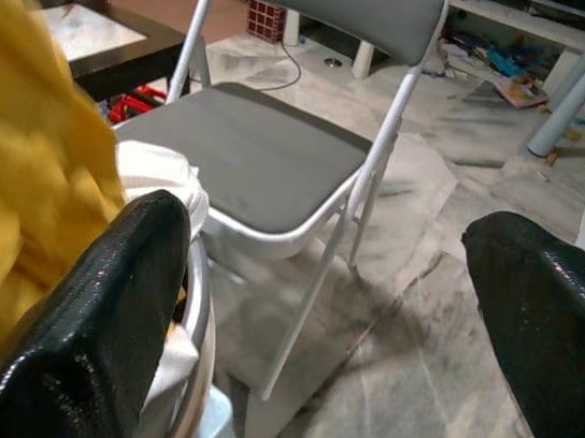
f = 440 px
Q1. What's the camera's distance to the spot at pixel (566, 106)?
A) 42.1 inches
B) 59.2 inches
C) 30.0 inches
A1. B) 59.2 inches

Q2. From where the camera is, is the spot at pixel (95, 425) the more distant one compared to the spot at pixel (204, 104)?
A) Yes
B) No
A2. B) No

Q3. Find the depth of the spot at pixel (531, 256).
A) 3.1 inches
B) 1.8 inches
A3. A) 3.1 inches

